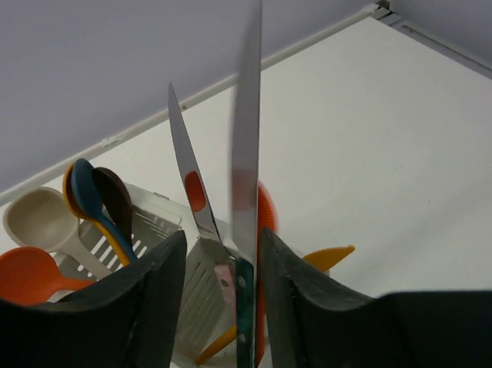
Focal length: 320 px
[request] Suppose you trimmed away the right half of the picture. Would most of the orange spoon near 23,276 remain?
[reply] yes
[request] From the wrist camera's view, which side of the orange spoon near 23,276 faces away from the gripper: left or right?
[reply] left
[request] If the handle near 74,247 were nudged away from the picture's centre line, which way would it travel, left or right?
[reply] left
